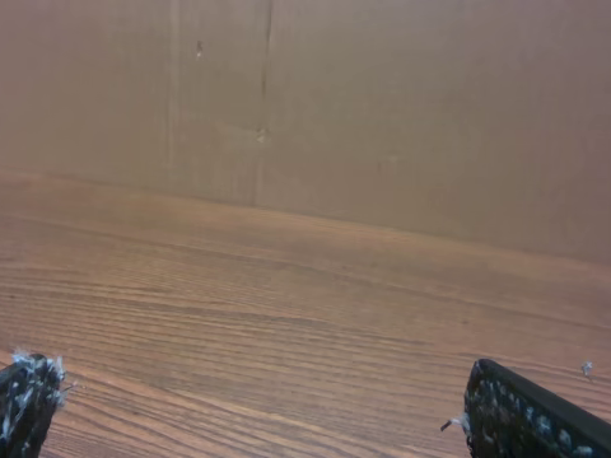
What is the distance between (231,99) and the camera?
591 millimetres

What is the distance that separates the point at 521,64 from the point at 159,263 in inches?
19.78

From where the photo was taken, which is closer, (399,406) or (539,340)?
(399,406)

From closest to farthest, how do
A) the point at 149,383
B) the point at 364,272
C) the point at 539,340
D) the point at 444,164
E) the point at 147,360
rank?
the point at 149,383 < the point at 147,360 < the point at 539,340 < the point at 364,272 < the point at 444,164

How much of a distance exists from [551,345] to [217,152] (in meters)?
0.48

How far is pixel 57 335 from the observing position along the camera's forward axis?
1.129 ft

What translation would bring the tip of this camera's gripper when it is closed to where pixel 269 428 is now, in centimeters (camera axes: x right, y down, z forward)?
(-1.7, 10.8, 19.8)

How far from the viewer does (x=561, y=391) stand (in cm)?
36.7

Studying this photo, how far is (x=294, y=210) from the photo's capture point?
64.4cm

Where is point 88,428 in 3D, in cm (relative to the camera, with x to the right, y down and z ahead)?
(-14.9, 13.7, 27.0)

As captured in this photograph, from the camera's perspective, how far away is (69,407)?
0.28 meters

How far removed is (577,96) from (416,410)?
1.463 feet

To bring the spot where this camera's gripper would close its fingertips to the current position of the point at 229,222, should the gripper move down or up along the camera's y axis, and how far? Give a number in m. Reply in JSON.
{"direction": "up", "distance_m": 0.045}

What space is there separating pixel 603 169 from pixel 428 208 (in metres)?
0.22

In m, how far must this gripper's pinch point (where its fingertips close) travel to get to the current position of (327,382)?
0.26

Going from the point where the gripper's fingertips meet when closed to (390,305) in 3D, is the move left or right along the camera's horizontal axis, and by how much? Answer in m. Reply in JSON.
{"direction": "right", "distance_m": 0.098}

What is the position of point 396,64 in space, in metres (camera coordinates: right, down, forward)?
(0.117, -0.215, 0.548)

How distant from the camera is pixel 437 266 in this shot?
544mm

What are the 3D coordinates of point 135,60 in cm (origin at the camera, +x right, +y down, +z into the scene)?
(-25.1, -25.0, 58.6)

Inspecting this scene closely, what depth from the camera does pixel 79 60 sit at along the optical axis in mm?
596

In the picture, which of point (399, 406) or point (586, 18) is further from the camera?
point (586, 18)

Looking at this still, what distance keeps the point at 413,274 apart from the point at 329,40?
322mm

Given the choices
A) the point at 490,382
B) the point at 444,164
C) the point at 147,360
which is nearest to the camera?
the point at 490,382

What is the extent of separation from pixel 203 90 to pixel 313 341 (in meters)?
0.40

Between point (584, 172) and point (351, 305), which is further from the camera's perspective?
point (584, 172)

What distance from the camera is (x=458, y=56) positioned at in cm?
53.6

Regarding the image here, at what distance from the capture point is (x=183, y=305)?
0.40 metres
